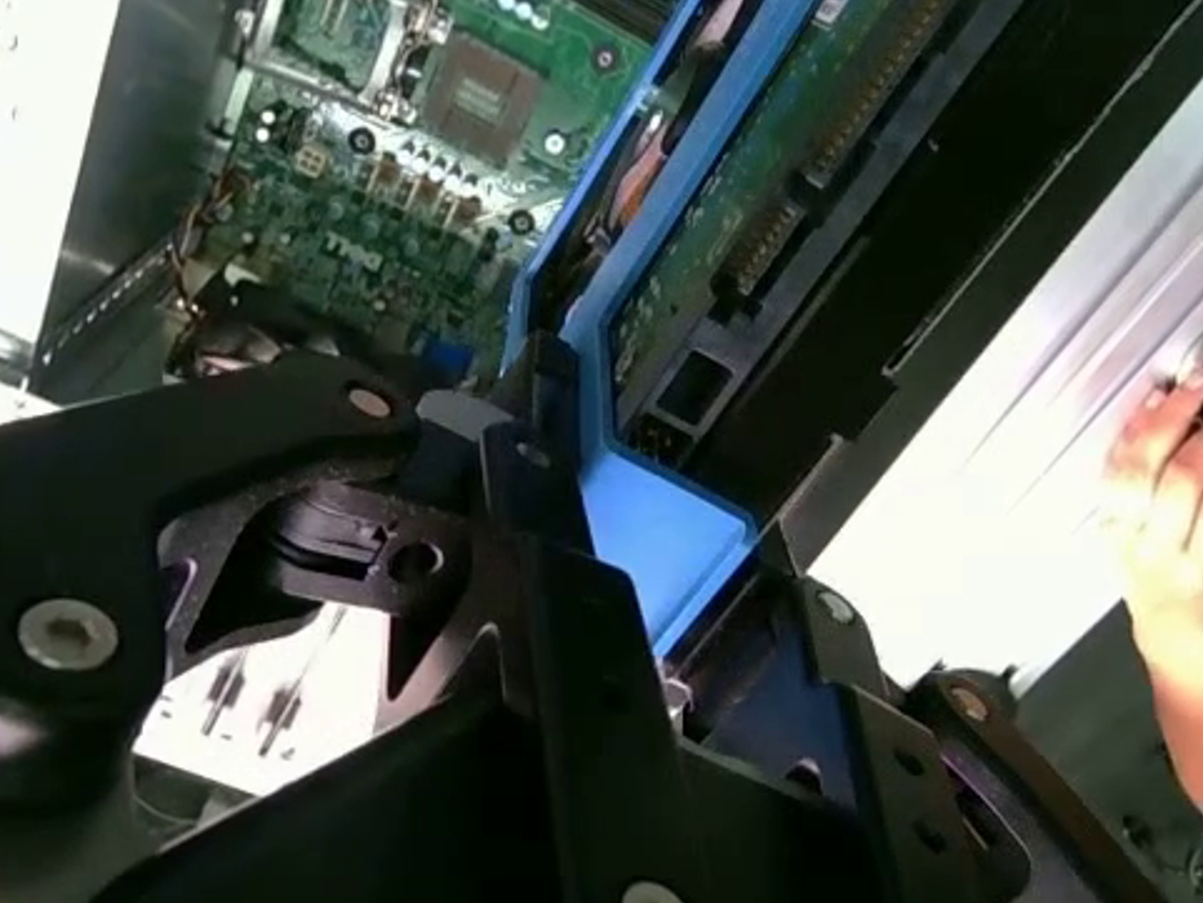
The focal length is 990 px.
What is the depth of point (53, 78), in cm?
27.2
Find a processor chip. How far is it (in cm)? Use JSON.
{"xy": [481, 101], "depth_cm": 40.6}
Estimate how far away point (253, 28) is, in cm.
37.0
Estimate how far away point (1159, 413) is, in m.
0.47
